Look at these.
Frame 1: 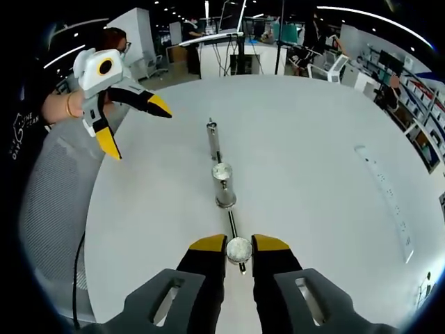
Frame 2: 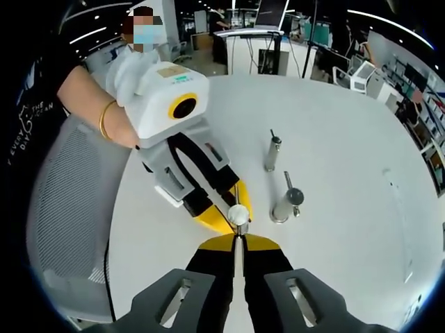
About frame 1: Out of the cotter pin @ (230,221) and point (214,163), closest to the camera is the cotter pin @ (230,221).
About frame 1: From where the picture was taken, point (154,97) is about 7.2 in away.
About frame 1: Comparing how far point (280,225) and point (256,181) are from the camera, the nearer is point (280,225).
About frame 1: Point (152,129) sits 11.5 in from the camera.
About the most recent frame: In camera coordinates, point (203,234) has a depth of 6.9 in.
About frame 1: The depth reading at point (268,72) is 65.8 in.
